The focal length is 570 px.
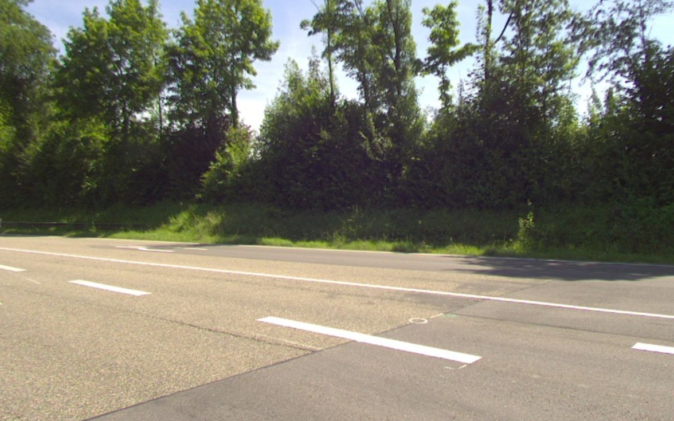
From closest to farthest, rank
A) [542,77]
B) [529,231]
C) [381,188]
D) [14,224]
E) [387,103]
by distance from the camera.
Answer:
1. [529,231]
2. [542,77]
3. [381,188]
4. [387,103]
5. [14,224]

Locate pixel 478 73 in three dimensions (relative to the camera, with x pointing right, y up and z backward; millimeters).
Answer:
(5400, 5095, -21582)

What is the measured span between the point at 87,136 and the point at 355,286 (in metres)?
37.3

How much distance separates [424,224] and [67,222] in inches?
1127

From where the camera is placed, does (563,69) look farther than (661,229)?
Yes

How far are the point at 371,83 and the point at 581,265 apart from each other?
1424cm

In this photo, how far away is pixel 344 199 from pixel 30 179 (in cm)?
3253

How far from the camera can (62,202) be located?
1722 inches

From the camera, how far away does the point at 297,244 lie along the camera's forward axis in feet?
71.7

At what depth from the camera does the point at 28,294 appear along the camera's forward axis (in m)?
9.97

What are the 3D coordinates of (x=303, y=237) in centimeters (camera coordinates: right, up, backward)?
(-144, -116, -2476)

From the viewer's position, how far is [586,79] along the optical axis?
1933 cm

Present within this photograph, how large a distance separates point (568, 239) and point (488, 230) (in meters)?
2.68

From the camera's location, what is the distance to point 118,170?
38.2 metres

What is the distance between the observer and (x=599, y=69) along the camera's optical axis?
63.2 feet

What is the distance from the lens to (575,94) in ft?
66.1

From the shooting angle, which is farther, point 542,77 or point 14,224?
point 14,224

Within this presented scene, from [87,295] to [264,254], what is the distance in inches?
313

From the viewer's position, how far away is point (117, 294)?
9750mm

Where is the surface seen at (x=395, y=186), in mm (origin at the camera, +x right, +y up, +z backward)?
(2474, 976, -23926)

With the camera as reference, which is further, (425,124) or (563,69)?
(425,124)

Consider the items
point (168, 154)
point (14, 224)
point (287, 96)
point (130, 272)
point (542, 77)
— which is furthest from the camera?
point (14, 224)

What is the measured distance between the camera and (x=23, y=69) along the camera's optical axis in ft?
161
